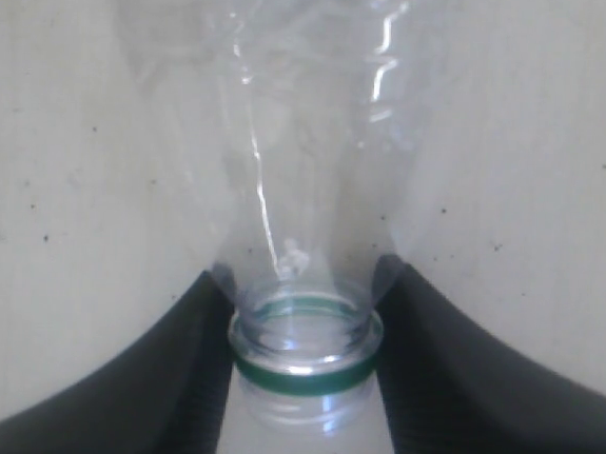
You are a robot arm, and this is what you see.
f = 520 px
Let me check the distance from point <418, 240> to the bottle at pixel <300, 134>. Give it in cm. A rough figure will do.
4 centimeters
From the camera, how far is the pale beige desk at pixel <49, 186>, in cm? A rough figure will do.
14 centimeters
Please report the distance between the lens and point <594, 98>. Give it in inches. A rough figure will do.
5 inches
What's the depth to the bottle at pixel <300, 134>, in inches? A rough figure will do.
5 inches
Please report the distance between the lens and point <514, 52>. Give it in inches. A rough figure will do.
5 inches
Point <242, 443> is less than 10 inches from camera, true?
yes
